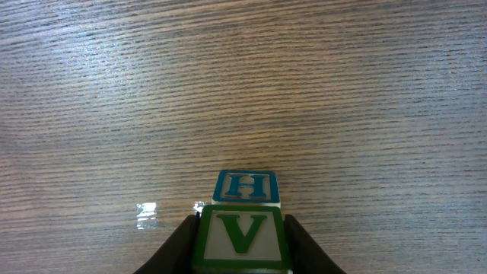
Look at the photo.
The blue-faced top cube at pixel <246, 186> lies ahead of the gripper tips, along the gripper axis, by 2.0 cm.
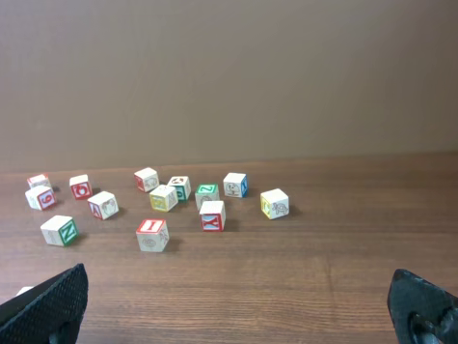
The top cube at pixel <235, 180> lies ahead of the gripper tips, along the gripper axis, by 37.7 cm.
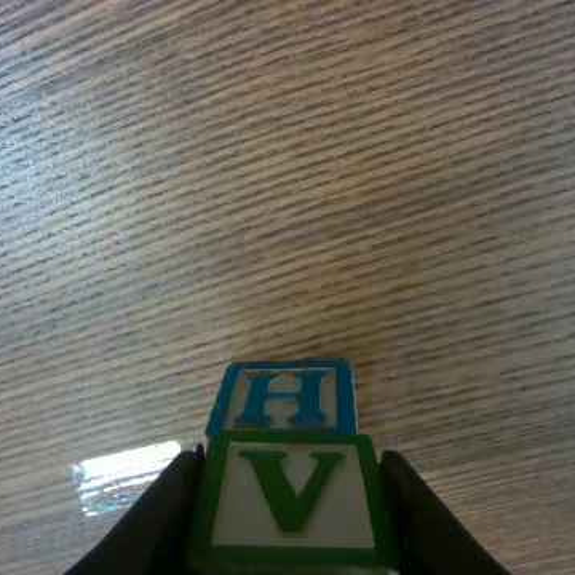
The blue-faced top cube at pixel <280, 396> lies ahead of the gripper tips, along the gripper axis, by 1.8 cm.
